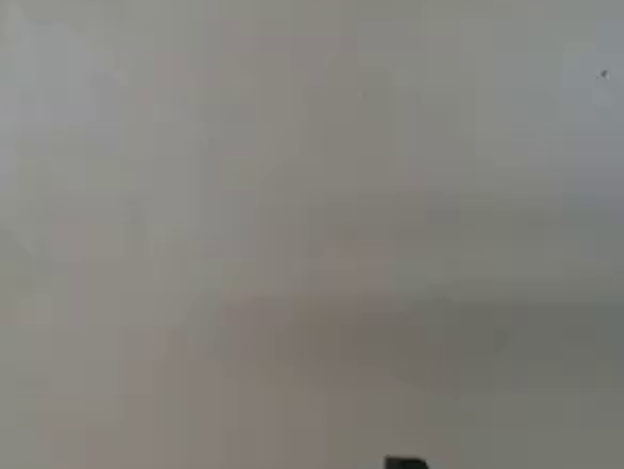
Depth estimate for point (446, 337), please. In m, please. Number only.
0.66
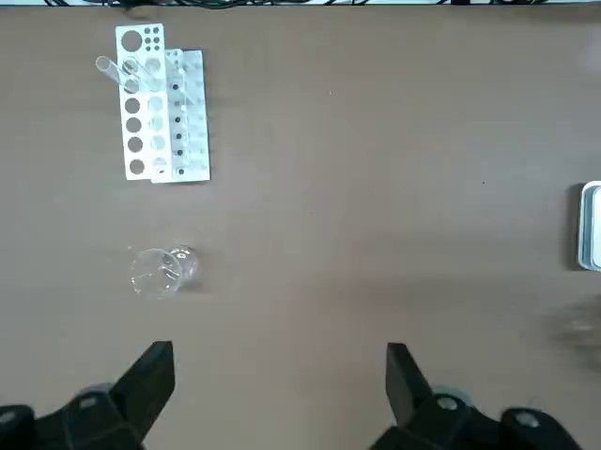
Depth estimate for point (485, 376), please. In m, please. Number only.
0.64
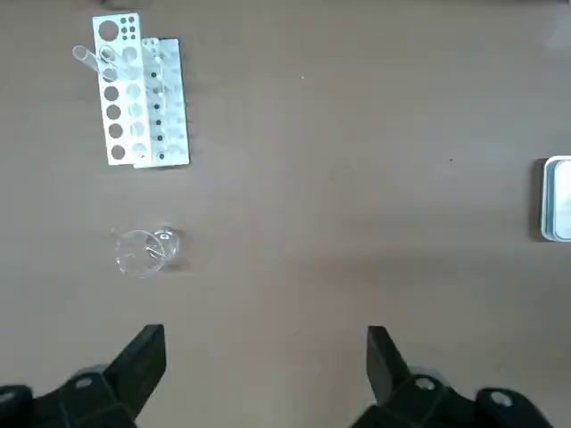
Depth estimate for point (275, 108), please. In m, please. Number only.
0.62
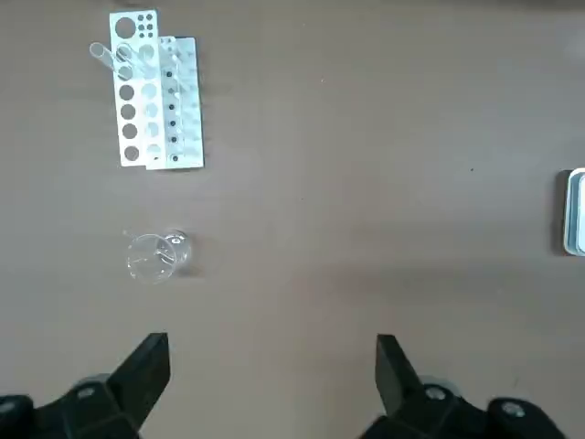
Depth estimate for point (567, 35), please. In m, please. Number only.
0.60
